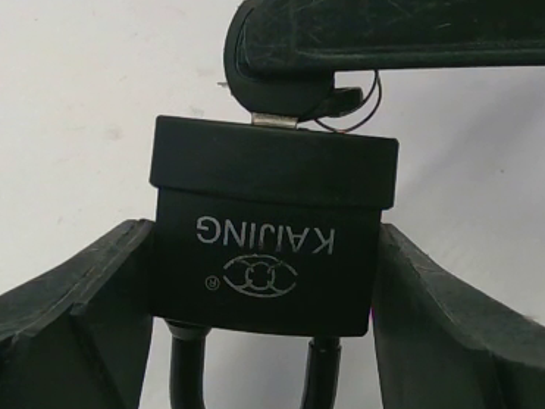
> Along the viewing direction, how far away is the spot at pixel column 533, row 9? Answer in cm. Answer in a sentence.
From the lens, the spot at pixel column 533, row 9 is about 11.0 centimeters away.
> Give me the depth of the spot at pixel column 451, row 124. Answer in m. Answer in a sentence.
Along the camera's viewing axis, the spot at pixel column 451, row 124 is 0.317 meters out.
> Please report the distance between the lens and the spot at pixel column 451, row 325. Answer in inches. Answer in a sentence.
The estimated depth of the spot at pixel column 451, row 325 from the camera is 3.2 inches.
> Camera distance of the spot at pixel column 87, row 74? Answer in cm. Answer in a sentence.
The z-distance from the camera to the spot at pixel column 87, row 74 is 33.4 centimeters.
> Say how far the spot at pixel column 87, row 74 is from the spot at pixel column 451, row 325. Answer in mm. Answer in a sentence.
The distance of the spot at pixel column 87, row 74 from the spot at pixel column 451, row 325 is about 300 millimeters.
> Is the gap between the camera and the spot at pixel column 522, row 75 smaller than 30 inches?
yes
